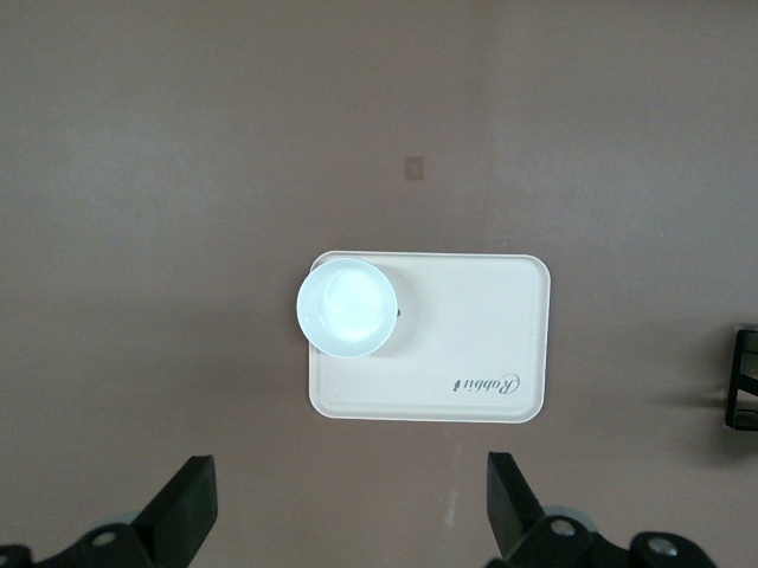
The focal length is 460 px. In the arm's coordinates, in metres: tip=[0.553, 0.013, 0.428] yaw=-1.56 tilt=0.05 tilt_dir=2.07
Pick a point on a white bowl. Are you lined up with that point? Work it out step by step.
White bowl: pixel (346, 296)
Where the gripper would land: (388, 303)
Error right in the picture ≈ -0.053 m
Error up in the picture ≈ 0.008 m
Picture right, in the arm's axes = (cos(yaw), sin(yaw)) = (cos(-1.56), sin(-1.56)) = (0.011, -1.000)
Picture up, in the arm's axes = (-sin(yaw), cos(yaw)) = (1.000, 0.011)
Move = error right × picture right + error up × picture up = -0.053 × (0.011, -1.000) + 0.008 × (1.000, 0.011) = (0.007, 0.053) m
Goal = tip + move = (0.553, 0.013) + (0.007, 0.053) = (0.560, 0.066) m
Length of the move = √(0.007² + 0.053²) = 0.053 m
Lined up (within 0.02 m)? 0.053 ≥ 0.02, so no
